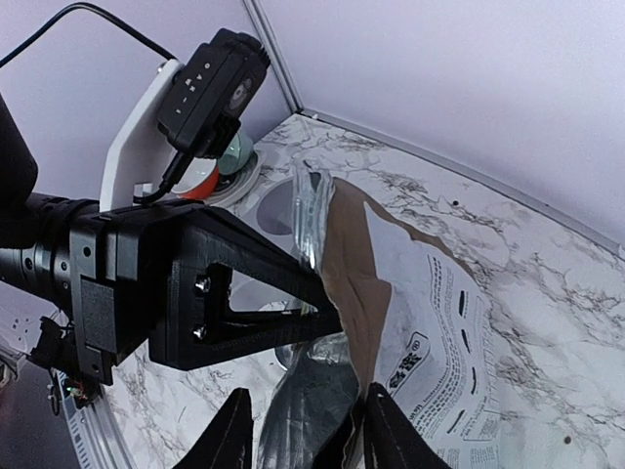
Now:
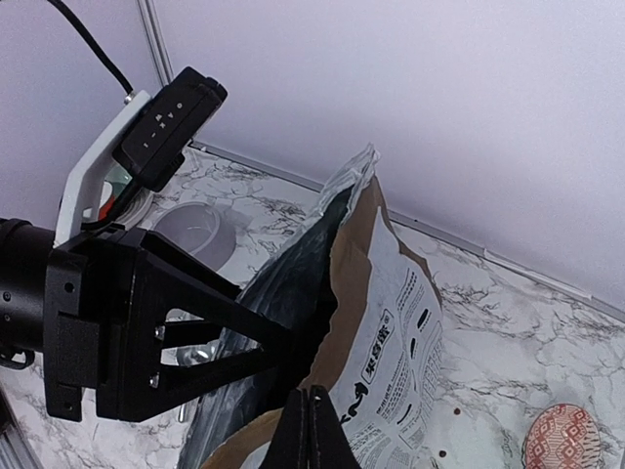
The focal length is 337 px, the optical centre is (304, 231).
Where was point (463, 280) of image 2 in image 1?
[595, 283]
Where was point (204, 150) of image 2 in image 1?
[315, 118]
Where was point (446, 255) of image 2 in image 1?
[579, 250]
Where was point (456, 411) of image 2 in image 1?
[566, 440]
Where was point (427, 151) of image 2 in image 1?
[564, 126]
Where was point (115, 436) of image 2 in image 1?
[201, 421]
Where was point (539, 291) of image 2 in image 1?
out of view
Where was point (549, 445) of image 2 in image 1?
out of view
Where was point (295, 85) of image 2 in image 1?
[412, 46]
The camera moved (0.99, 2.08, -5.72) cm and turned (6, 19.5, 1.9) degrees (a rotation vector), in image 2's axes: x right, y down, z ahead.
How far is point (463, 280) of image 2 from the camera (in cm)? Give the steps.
In image 1: (595, 283)
Lens distortion: too large to triangulate
Depth by eye: about 49.7 cm
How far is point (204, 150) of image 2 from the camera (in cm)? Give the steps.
In image 1: (315, 118)
Lens distortion: small
Without the rotation = (315, 118) rotated by (-6, -19.5, -1.9) degrees = (195, 153)
Shift in x = 195 - 204 = -9 px, too small to triangulate
Depth by eye: about 82.7 cm
